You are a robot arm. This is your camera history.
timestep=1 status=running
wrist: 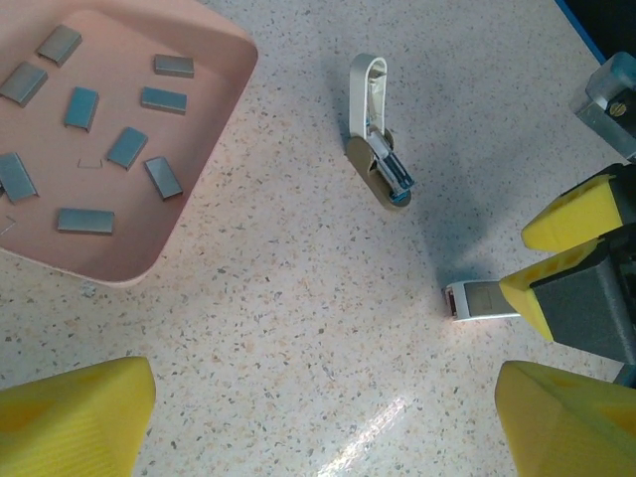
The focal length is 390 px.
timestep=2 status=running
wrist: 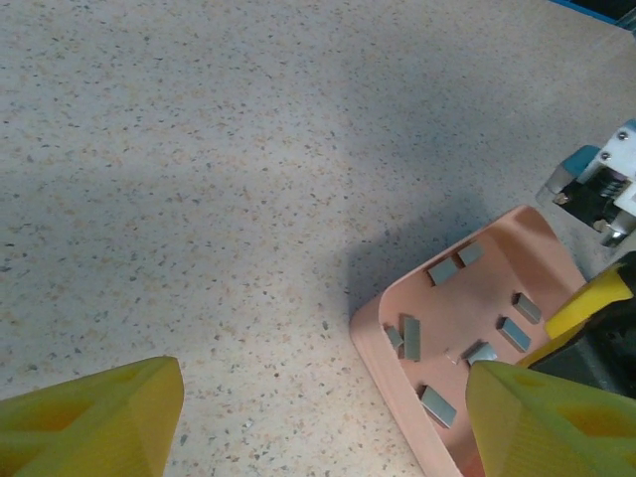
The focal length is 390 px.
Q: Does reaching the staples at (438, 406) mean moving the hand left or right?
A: right
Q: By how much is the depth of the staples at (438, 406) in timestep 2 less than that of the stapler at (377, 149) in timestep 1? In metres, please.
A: 0.045
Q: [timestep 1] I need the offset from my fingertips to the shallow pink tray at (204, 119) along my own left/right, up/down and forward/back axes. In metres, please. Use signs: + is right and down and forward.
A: (-0.082, -0.025, +0.202)
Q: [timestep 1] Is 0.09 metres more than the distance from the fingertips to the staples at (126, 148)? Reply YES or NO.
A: NO
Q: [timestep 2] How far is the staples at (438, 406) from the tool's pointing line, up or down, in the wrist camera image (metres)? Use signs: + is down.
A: +0.131
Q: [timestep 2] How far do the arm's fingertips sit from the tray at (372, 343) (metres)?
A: 0.122
